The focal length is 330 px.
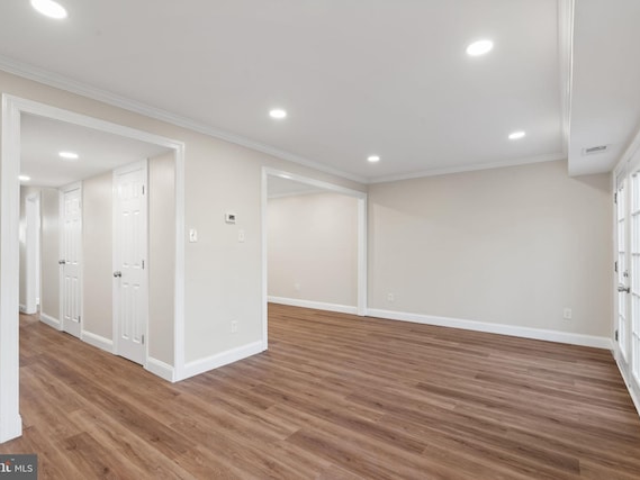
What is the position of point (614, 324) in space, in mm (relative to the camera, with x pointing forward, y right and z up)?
(3969, 3535, -1013)

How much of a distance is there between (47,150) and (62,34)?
1.79 metres

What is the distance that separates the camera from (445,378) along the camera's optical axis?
3248 millimetres

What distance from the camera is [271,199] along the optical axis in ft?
25.2

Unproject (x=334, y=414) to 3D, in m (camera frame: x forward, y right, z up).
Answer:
(2.55, 0.11, -1.35)

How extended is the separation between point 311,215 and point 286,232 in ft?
2.50

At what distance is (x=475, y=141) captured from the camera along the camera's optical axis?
12.9ft

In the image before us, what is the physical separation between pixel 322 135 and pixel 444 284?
3162mm

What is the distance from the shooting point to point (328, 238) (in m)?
6.79

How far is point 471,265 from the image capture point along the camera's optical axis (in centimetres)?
508

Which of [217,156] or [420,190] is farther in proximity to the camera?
[420,190]

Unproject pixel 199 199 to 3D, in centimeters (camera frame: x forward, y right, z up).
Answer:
(339, -124, 42)

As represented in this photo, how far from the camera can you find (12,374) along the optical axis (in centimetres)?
220

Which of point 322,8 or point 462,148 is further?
point 462,148

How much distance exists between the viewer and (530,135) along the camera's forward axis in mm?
3731

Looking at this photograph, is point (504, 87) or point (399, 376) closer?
point (504, 87)

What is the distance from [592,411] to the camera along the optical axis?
8.45 feet

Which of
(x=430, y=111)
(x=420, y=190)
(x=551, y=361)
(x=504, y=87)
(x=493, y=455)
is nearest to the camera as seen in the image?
(x=493, y=455)

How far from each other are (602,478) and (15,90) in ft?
14.3

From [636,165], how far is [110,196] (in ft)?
17.8

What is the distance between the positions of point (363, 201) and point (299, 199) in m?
1.69

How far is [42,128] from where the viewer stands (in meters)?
2.67

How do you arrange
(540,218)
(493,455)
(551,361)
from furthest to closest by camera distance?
1. (540,218)
2. (551,361)
3. (493,455)
